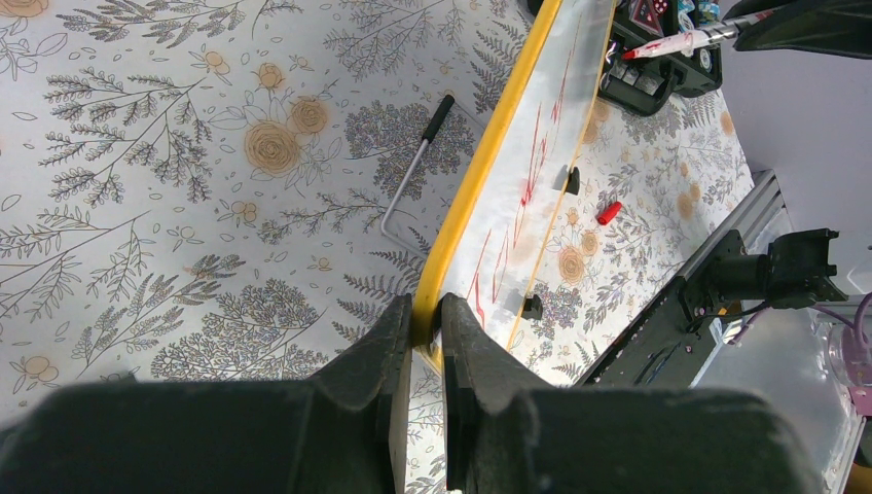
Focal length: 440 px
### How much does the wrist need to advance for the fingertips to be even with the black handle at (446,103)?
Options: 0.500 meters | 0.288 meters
0.288 meters

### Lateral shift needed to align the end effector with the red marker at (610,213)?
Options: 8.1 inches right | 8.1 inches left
8.1 inches right

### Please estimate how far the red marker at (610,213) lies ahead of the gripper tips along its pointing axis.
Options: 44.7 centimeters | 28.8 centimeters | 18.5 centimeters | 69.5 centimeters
28.8 centimeters

